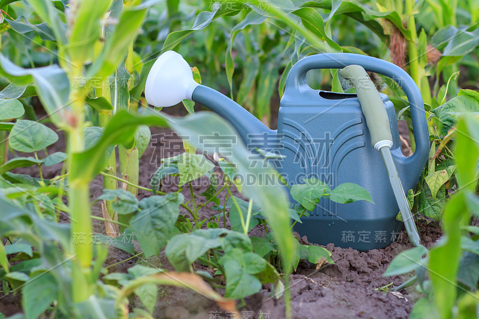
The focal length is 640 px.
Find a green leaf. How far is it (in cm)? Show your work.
Location: (199, 24)
Opposite edges: (161, 49), (236, 3)
Span in pixels = √((236 − 161)² + (49 − 3)²) = 88 px
True span ≈ 16.5 cm
Depth = focal length × true span / span in pixels = 640 × 16.5 / 88 = 120.0 cm
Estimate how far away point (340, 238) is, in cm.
104.6
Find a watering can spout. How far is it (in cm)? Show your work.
Location: (184, 87)
Opposite edges: (151, 70), (273, 133)
Span in pixels = √((273 − 151)² + (133 − 70)²) = 137 px
True span ≈ 23.4 cm
Depth = focal length × true span / span in pixels = 640 × 23.4 / 137 = 109.3 cm
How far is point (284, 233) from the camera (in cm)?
71.8
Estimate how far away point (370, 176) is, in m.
1.020
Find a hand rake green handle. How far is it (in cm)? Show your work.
Location: (381, 138)
Opposite edges: (355, 66), (418, 244)
Span in pixels = √((418 − 355)² + (244 − 66)²) = 189 px
True span ≈ 29.5 cm
Depth = focal length × true span / span in pixels = 640 × 29.5 / 189 = 99.9 cm
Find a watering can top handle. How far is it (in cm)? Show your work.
Location: (370, 66)
Opposite edges: (303, 58), (424, 115)
Span in pixels = √((424 − 303)² + (115 − 58)²) = 134 px
True span ≈ 22.1 cm
Depth = focal length × true span / span in pixels = 640 × 22.1 / 134 = 105.6 cm
